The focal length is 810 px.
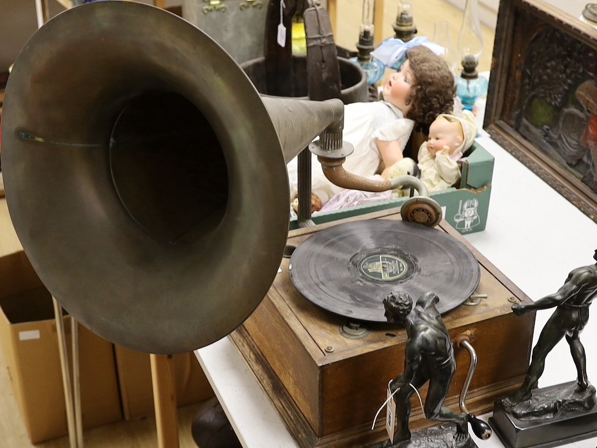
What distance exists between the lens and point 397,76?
216 cm

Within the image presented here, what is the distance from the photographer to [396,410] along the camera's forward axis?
1.25 m

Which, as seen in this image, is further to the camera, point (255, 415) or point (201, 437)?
point (201, 437)

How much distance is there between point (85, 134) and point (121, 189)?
121 mm

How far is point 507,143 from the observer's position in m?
2.12

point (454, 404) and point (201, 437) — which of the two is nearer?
point (454, 404)

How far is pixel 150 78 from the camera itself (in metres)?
1.17

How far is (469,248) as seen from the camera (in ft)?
4.95

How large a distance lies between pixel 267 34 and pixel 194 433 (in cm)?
126

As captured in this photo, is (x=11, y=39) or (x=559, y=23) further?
(x=11, y=39)

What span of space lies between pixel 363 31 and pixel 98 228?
151 cm

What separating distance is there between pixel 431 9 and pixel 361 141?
11.5 feet

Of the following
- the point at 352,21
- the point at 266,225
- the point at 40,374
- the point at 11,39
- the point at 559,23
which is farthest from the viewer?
the point at 352,21

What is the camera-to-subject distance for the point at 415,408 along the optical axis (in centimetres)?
138

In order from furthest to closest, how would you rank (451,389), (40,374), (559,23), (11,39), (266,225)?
1. (11,39)
2. (40,374)
3. (559,23)
4. (451,389)
5. (266,225)

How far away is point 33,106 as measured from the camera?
120cm

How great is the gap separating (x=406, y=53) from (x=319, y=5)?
1.22ft

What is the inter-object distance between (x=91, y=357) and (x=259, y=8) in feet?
4.71

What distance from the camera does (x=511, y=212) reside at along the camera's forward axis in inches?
81.6

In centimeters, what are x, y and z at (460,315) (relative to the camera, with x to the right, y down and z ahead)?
(27, 15, 134)

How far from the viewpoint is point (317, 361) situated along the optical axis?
1247 millimetres

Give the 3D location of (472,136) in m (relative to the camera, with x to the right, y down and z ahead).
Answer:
(0.43, -0.22, 2.02)

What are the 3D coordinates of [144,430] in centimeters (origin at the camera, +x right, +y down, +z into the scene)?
(-47, 62, 245)
